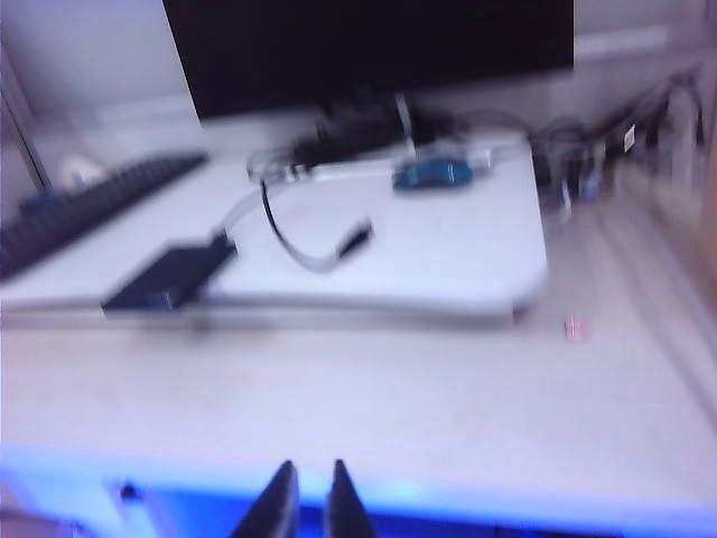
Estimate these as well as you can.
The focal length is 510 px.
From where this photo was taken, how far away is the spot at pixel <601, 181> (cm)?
I'd say 66.3 centimetres.
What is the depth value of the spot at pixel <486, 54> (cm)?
Roughly 63.9 centimetres from the viewpoint.
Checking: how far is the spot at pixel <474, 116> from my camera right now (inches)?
It's roughly 30.8 inches from the lens.
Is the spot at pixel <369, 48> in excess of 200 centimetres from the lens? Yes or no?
no
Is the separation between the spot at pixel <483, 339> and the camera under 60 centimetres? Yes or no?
yes
